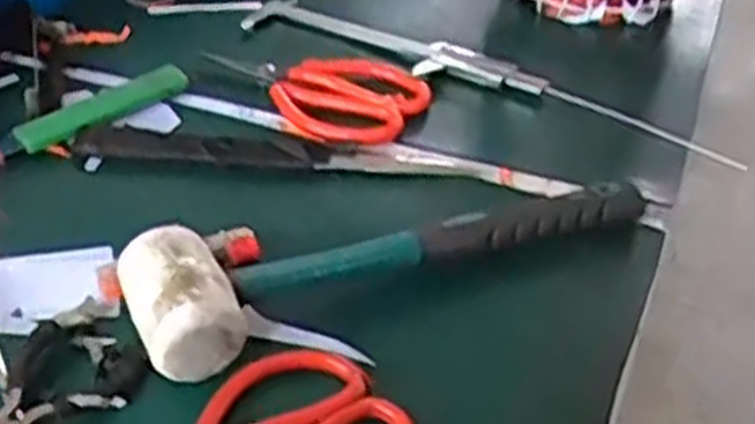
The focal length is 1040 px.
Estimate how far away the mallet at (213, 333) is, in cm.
55.1
